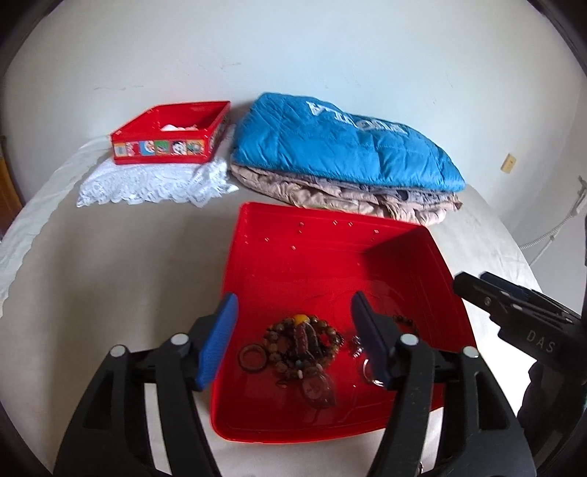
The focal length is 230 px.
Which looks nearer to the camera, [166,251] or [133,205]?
[166,251]

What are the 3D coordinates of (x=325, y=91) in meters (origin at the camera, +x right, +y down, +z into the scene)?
(0.082, -0.390, 0.490)

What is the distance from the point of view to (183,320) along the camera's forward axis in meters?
0.203

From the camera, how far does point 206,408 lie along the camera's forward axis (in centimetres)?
14.9

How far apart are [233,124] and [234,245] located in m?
0.468

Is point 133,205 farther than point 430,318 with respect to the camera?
Yes

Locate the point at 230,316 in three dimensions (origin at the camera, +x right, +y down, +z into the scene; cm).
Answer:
(-3.1, 3.6, 10.1)

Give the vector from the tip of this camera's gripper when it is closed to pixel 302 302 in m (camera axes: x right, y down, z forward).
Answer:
(0.010, 0.034, 0.116)

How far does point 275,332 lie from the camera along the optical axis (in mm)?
203

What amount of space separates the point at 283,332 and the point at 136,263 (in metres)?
0.200

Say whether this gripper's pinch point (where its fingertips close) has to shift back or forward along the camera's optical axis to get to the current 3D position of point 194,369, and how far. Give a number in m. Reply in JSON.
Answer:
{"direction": "back", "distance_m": 0.068}

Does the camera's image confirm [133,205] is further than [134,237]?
Yes

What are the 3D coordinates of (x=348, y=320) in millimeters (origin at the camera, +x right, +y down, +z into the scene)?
(61, 90, 239)

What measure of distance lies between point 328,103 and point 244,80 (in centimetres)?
22.8

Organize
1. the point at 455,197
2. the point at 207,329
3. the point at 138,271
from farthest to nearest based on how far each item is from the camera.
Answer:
the point at 455,197
the point at 138,271
the point at 207,329

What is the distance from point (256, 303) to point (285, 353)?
0.218ft

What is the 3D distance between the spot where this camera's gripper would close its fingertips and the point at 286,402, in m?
0.119

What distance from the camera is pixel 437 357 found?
6.7cm

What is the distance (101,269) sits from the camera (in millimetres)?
213

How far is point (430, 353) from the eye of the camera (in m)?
0.064

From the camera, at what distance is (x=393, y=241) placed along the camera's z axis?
29.8cm

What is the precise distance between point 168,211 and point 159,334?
0.623 ft

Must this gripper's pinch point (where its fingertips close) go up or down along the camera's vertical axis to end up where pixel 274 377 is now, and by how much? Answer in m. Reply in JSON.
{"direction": "down", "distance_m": 0.092}

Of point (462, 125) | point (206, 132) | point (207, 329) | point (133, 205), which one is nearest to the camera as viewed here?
point (207, 329)

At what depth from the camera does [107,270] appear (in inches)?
8.46

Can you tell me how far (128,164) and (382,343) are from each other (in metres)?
0.480

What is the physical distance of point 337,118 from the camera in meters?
0.383
